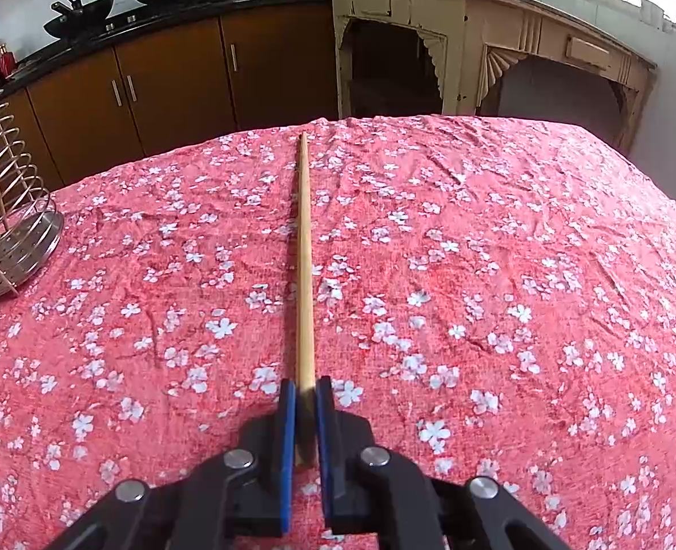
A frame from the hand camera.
**Could you check which is nearer to the camera, the spot at pixel (x=170, y=283) or the spot at pixel (x=510, y=384)?**
spot at pixel (x=510, y=384)

**Could you check which is nearer to the camera, the spot at pixel (x=99, y=474) or the spot at pixel (x=272, y=236)?**
spot at pixel (x=99, y=474)

**Could you check which is nearer to the camera, the spot at pixel (x=255, y=165) or the spot at pixel (x=45, y=462)?**
spot at pixel (x=45, y=462)

